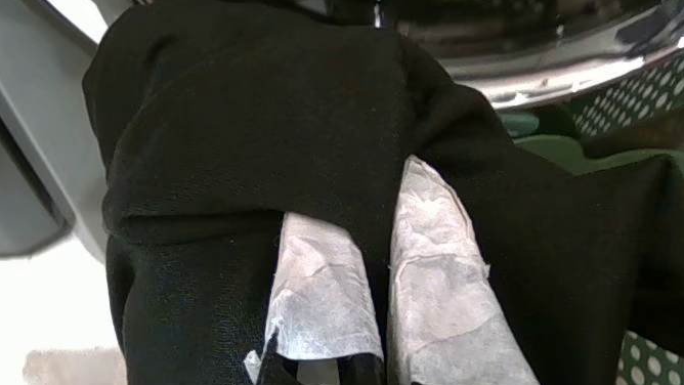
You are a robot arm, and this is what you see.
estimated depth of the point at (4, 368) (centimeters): 70.7
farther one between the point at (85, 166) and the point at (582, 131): point at (85, 166)
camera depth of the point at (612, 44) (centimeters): 41.2
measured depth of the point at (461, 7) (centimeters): 40.3
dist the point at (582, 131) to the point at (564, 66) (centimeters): 6.2
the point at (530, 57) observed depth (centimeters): 42.3
